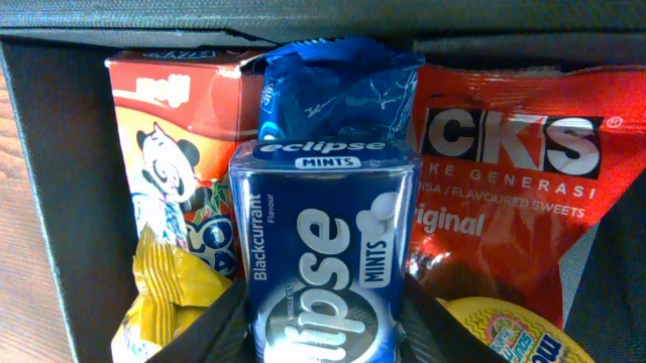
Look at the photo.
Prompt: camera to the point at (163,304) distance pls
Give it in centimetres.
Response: 9.8 cm.

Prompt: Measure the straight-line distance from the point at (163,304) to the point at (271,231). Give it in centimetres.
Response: 5.7 cm.

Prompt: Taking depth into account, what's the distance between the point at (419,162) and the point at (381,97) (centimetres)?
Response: 2.8 cm.

